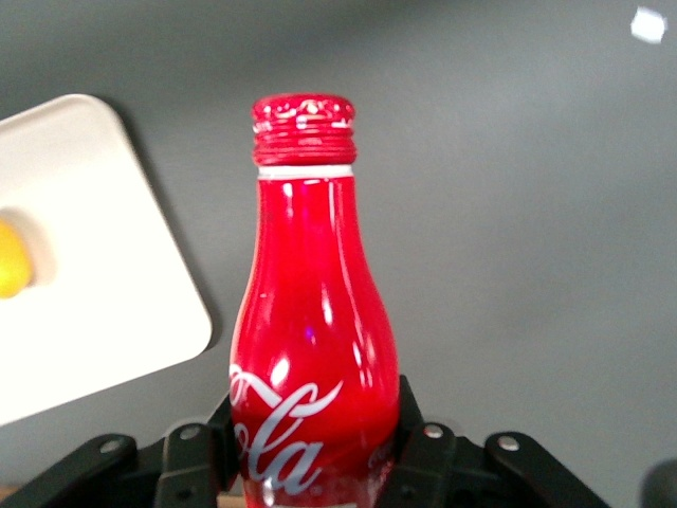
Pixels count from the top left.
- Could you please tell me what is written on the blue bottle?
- The bottle is red; it reads "Coca".
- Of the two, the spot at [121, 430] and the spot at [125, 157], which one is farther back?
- the spot at [121, 430]
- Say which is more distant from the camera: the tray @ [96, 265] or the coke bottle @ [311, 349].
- the tray
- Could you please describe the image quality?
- Slightly grainy, but reasonably clear.
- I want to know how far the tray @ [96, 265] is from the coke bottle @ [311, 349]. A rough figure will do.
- 379 mm
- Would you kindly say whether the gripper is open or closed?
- The gripper appears to be open, with its black fingers spread to either side of the bottle.
